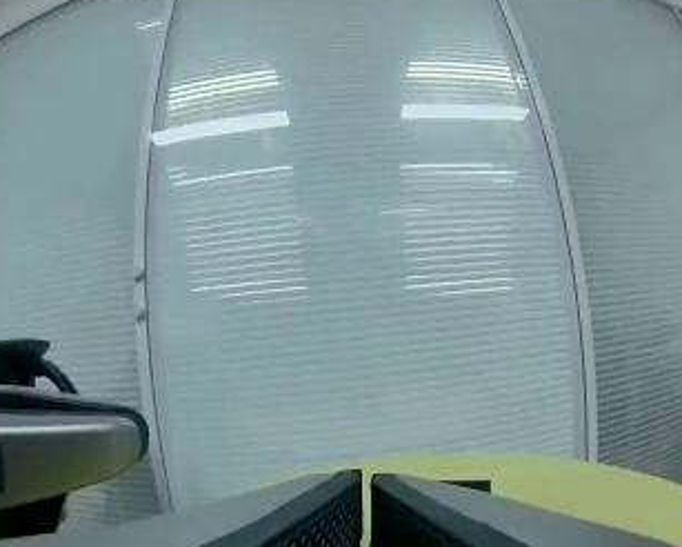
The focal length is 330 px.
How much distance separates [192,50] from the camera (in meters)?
0.85

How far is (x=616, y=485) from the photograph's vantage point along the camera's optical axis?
358 millimetres

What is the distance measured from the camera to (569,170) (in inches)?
30.74

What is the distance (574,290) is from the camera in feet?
2.38

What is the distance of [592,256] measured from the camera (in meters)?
0.74

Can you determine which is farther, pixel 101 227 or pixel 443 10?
pixel 443 10

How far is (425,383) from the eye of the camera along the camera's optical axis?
712 mm

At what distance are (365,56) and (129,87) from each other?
665mm

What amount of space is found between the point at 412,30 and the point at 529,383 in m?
1.02

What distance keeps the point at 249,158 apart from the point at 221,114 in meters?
0.16

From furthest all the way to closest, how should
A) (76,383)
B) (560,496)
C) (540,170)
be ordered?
(540,170)
(76,383)
(560,496)

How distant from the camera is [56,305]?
0.72 metres

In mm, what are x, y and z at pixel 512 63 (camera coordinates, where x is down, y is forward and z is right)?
(-632, 842, 490)

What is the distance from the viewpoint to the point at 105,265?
29.12 inches

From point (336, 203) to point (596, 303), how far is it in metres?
0.70

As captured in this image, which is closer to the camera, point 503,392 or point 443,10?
point 503,392

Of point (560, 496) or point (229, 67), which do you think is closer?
point (560, 496)

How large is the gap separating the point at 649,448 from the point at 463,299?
724 mm

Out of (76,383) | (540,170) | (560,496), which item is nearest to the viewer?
(560,496)

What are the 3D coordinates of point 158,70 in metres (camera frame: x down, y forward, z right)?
(-0.581, 0.833, -0.519)

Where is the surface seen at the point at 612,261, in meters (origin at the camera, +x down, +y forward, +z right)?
(-0.046, 0.738, 0.718)

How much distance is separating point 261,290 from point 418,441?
495 millimetres

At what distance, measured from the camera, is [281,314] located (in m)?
0.73
